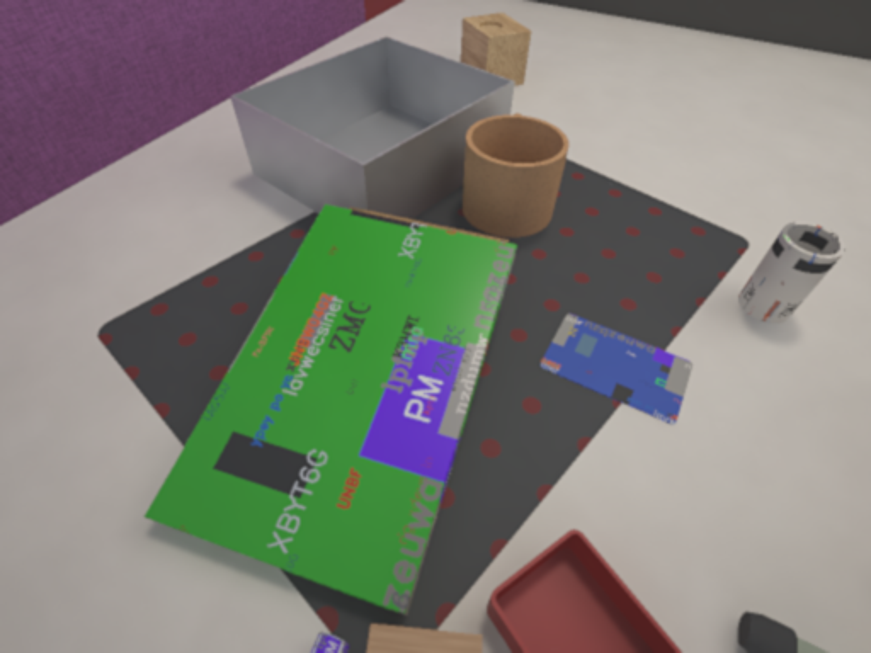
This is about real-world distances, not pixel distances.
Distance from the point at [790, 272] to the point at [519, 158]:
22 centimetres
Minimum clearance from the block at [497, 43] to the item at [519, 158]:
16 centimetres
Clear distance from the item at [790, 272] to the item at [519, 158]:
15 centimetres
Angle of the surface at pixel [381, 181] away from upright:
0 degrees
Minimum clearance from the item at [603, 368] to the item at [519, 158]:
9 centimetres
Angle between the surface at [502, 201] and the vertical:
1 degree
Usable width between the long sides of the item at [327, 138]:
15 centimetres
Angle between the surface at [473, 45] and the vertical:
0 degrees
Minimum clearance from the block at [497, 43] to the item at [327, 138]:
10 centimetres
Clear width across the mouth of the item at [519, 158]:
7 centimetres
